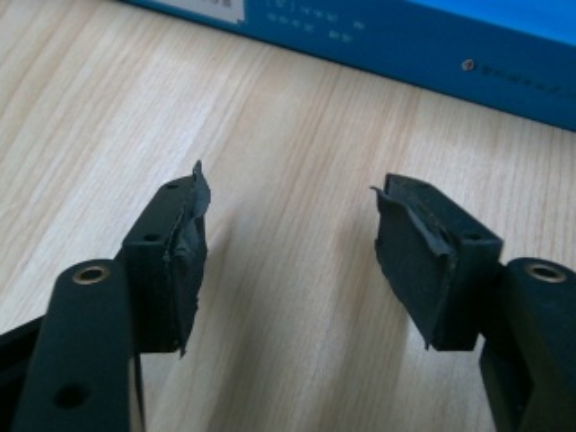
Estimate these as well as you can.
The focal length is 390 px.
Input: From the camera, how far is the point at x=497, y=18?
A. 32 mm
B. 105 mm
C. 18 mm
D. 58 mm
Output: B
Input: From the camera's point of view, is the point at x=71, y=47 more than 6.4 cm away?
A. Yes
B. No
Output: A
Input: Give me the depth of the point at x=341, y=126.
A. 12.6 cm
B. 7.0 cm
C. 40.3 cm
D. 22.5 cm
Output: A
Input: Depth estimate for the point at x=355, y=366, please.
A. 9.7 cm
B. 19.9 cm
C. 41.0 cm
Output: A
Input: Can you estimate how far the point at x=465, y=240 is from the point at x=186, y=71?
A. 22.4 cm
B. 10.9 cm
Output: B
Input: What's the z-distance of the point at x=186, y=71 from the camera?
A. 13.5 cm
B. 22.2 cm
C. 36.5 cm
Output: A
